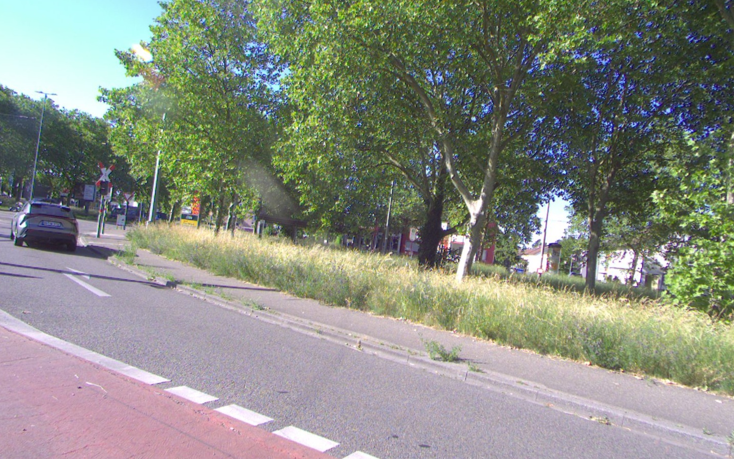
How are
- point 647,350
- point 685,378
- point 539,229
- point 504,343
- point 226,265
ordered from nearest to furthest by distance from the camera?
point 685,378 < point 647,350 < point 504,343 < point 226,265 < point 539,229

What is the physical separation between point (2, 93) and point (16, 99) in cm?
1210

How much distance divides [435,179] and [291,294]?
74.5 ft

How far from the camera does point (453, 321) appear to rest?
10.1 m

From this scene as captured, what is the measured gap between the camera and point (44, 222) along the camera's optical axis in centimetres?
1744

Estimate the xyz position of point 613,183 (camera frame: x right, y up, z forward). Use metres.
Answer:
(14.32, 2.52, 28.90)

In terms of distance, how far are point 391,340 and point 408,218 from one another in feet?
179

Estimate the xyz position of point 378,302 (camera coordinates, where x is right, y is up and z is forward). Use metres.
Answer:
(0.26, -1.54, 10.88)

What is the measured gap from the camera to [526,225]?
53.3 metres

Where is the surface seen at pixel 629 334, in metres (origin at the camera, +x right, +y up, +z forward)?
(4.28, -1.64, 8.00)

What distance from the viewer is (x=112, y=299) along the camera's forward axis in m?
9.63

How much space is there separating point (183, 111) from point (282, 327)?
20.2 metres

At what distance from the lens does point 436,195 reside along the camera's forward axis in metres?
31.1

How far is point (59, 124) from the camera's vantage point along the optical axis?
80627mm

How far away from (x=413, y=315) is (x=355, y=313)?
132cm

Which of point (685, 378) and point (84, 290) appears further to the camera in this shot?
point (84, 290)

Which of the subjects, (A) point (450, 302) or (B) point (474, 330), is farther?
(A) point (450, 302)

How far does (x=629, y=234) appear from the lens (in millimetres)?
49390

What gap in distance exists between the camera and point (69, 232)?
17851 mm

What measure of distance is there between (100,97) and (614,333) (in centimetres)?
2400

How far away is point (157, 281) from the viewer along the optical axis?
537 inches

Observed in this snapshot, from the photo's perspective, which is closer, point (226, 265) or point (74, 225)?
point (226, 265)

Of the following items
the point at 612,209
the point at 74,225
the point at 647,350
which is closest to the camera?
the point at 647,350
